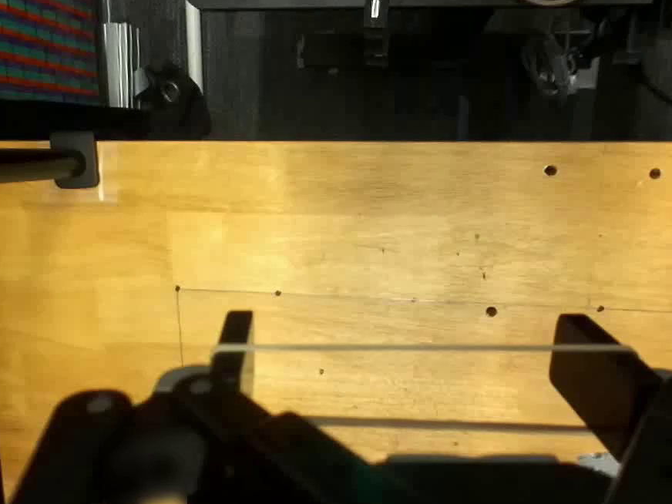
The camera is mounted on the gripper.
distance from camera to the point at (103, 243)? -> Depth: 21.9 inches.
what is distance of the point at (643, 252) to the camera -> 19.4 inches, roughly.
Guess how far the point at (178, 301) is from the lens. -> The depth is 21.9 inches.
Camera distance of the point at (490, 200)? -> Looks like 19.7 inches.
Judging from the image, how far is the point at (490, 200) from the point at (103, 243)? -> It's about 14.7 inches.
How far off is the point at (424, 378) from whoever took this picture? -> That's 21.2 inches.
